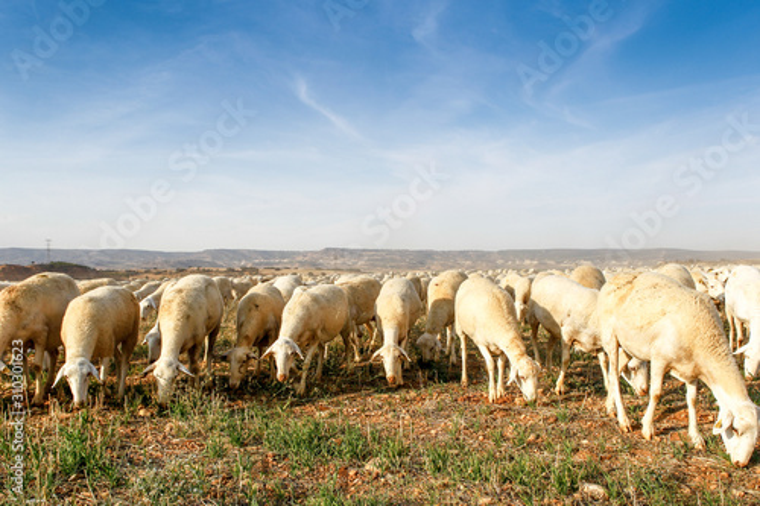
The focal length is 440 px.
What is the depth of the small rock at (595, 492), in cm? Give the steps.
Edge pixels: (579, 489), (608, 494)
Physical size ≈ 30.8 cm
Apparent size = √((608 - 579)² + (494 - 489)²) = 29 px
Distance = focal length · physical size / apparent size = 440 · 30.8 / 29 = 467.3 cm
